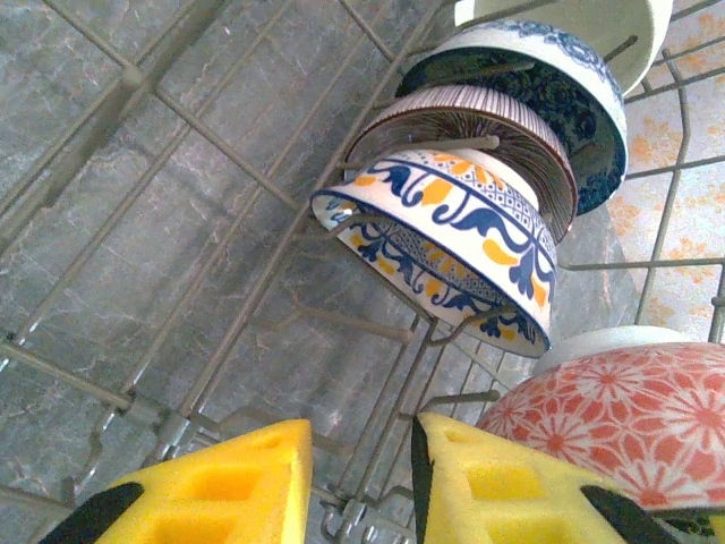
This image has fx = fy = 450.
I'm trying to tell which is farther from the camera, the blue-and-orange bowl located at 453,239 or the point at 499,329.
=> point at 499,329
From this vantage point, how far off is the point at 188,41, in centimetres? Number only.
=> 21.3
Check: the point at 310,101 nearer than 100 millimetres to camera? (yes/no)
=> no
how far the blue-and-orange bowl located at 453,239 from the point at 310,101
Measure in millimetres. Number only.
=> 157
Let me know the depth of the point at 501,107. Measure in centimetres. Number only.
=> 17.8
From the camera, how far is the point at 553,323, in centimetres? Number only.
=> 39.3
